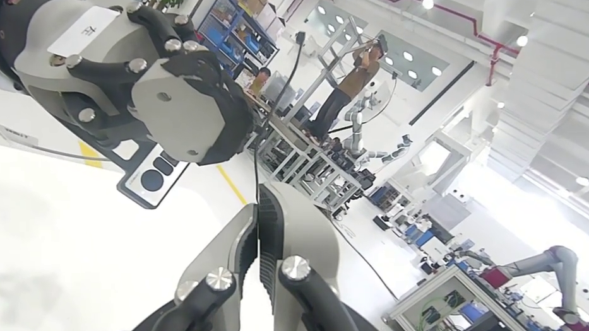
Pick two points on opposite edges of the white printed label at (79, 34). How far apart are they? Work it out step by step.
Physical size: about 3.7 cm
Opposite edges: (58, 55), (108, 8)
Size in the image = sqrt((108 - 58)^2 + (55 - 8)^2) = 69 px
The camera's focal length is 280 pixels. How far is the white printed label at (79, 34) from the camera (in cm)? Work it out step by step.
Depth = focal length * physical size / size in the image = 280 * 3.7 / 69 = 15.0 cm
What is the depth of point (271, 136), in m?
4.691
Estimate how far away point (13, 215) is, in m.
0.375
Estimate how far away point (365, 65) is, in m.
3.891
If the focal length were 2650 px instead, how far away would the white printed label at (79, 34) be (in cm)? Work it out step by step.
Depth = focal length * physical size / size in the image = 2650 * 3.7 / 69 = 142.1 cm
